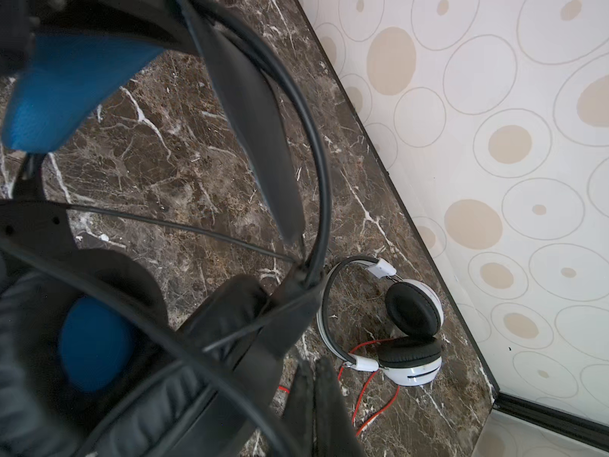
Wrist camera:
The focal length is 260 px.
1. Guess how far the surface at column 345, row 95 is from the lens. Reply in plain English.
The z-distance from the camera to the surface at column 345, row 95 is 55.9 cm.
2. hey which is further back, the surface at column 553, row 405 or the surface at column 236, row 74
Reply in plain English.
Between the surface at column 236, row 74 and the surface at column 553, row 405, the one that lies farther from the camera is the surface at column 553, row 405.
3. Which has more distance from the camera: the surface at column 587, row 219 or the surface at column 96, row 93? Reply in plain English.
Between the surface at column 96, row 93 and the surface at column 587, row 219, the greater distance from the camera belongs to the surface at column 587, row 219.
